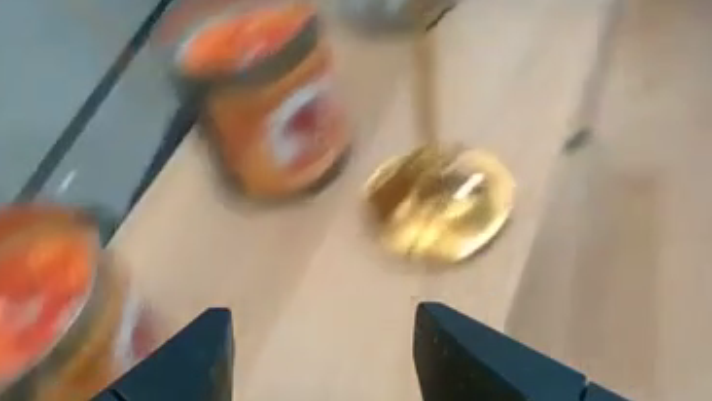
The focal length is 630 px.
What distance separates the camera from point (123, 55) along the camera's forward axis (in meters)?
2.282

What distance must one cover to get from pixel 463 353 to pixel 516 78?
0.285 meters

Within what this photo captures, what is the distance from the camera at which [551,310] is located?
42.6 centimetres

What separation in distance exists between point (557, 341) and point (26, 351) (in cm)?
32.5

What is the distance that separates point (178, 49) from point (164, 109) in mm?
1848

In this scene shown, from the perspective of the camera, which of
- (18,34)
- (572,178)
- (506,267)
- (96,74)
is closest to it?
(506,267)

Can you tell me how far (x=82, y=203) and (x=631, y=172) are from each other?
166.5 cm

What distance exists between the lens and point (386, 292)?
27.4 centimetres

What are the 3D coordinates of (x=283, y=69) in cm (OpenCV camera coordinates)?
(-3.1, -5.4, 25.8)

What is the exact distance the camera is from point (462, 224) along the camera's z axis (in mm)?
281

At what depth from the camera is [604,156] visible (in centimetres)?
50.3

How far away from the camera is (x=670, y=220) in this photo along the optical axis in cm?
45.9

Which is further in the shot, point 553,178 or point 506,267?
point 553,178

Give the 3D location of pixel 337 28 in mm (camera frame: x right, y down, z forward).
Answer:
(-13, -108, 403)

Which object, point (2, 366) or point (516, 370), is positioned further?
point (2, 366)

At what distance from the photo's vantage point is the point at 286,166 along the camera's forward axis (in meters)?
0.294

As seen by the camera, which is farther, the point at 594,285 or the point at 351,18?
the point at 594,285

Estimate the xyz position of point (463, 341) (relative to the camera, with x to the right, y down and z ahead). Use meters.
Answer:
(0.015, 0.020, 0.091)

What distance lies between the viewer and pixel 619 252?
44.8cm

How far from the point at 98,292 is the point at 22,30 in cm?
281.2

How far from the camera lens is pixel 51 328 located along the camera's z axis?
19.4 cm

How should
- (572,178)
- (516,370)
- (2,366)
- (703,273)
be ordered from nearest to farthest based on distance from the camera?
1. (516,370)
2. (2,366)
3. (703,273)
4. (572,178)

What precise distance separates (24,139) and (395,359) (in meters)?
2.161
